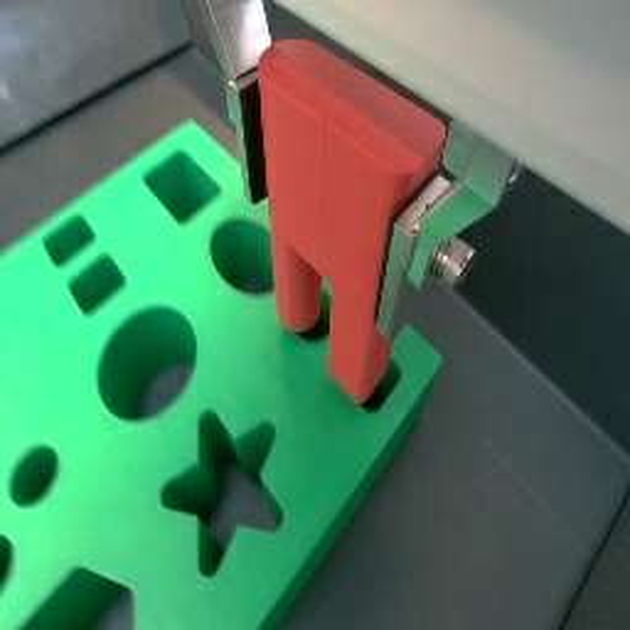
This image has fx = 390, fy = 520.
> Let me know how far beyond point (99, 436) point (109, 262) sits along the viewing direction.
In this image, point (109, 262) is behind point (99, 436) by roughly 54 mm.
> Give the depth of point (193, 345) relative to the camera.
The photo places point (193, 345) at a depth of 227 mm.
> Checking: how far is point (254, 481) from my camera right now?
Point (254, 481) sits 221 mm from the camera.
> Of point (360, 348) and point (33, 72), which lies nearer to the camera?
In the depth comparison of point (360, 348) and point (33, 72), the closer one is point (360, 348).
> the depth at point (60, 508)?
In this image, the depth of point (60, 508) is roughly 172 mm.
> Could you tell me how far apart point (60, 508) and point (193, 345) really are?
Measured in 3D, the distance from point (60, 508) to point (193, 345) is 88 mm.
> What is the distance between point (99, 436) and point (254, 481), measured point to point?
The vector from point (99, 436) to point (254, 481) has a length of 84 mm.
